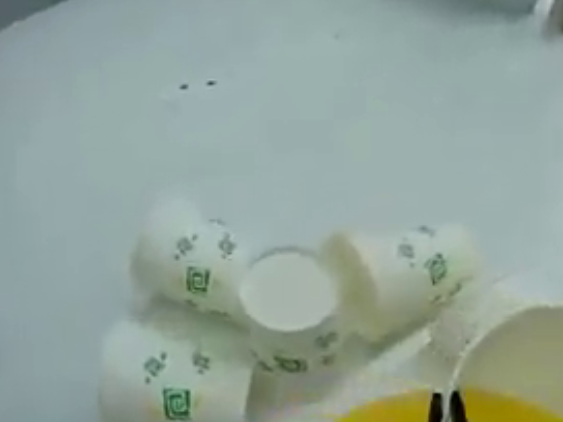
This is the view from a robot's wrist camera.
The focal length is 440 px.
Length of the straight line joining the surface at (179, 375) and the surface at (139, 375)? 0.022 m
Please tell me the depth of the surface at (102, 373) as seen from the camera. 0.218 m
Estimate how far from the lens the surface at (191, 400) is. 0.216 m
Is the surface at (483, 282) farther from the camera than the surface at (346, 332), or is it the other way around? The surface at (483, 282)
